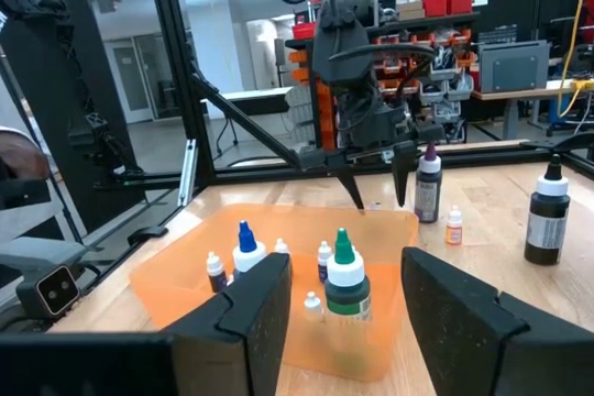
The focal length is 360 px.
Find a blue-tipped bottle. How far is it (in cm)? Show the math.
Pixel: (249, 252)
Edges: (233, 250), (265, 250)
Size in pixels = 265 - 233 = 32 px
Real size ≈ 2.7 cm
Distance = focal length · real size / size in pixels = 360 · 2.7 / 32 = 30.4 cm
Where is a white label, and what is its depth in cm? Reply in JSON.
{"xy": [547, 227], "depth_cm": 37.5}
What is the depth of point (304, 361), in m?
0.290
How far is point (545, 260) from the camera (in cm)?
38.8
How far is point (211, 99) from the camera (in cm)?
73.9
